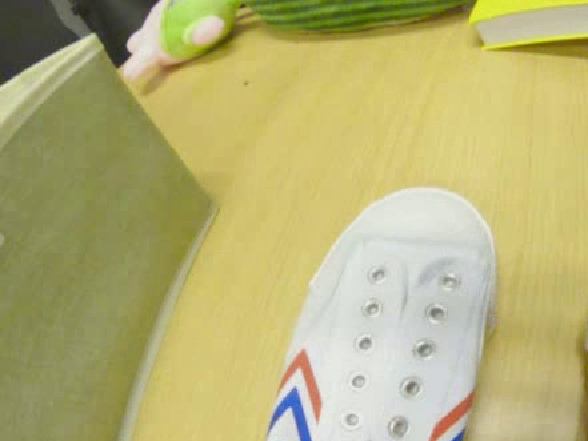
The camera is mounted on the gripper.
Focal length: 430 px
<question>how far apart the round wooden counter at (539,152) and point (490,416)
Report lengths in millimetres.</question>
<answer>207mm</answer>
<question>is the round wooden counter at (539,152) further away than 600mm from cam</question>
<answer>no</answer>
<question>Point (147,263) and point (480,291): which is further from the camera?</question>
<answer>point (147,263)</answer>
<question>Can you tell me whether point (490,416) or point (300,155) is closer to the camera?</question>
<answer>point (490,416)</answer>
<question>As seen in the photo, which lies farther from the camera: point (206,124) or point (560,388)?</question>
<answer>point (206,124)</answer>
